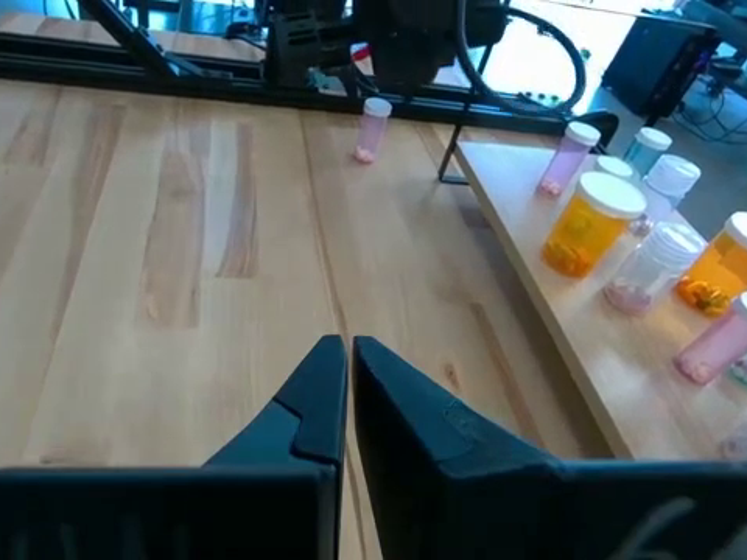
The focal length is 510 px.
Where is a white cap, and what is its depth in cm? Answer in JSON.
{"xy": [612, 195], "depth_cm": 33.9}
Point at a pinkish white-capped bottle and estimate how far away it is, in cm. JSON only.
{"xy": [377, 109], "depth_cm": 49.1}
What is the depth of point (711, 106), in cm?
328.2
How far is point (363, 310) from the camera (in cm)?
37.7
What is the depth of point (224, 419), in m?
0.296
